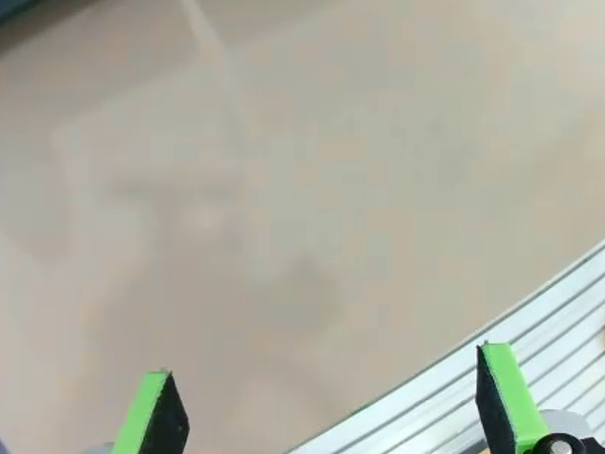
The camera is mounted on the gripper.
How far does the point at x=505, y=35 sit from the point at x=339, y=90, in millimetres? 148
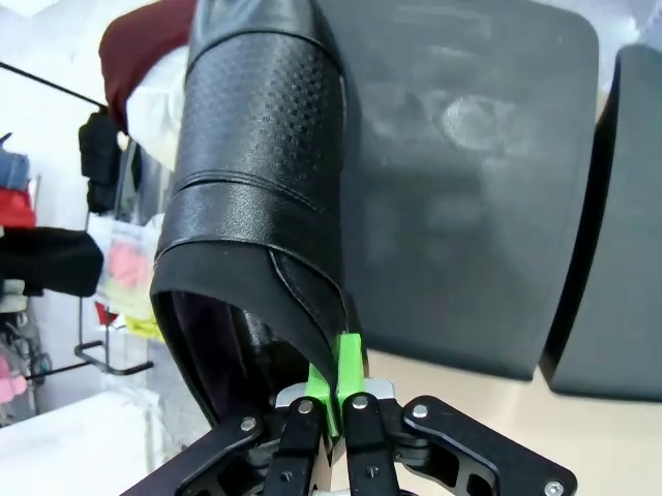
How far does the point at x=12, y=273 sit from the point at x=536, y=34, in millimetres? 1200
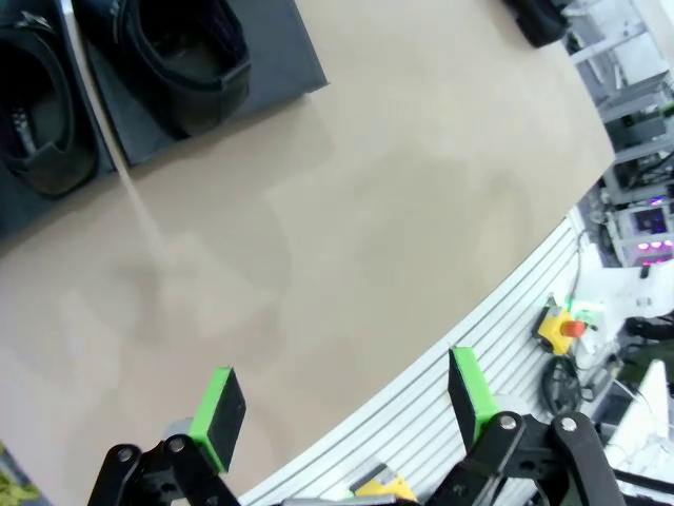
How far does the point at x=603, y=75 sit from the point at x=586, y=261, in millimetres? 2694
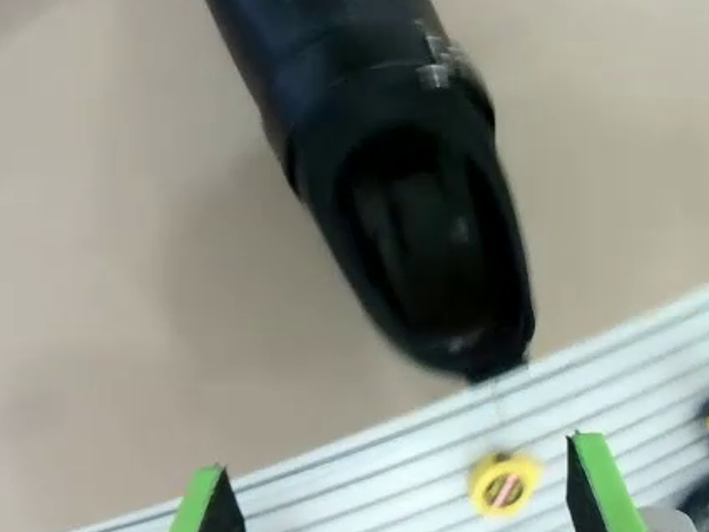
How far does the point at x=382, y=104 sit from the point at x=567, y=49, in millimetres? 148
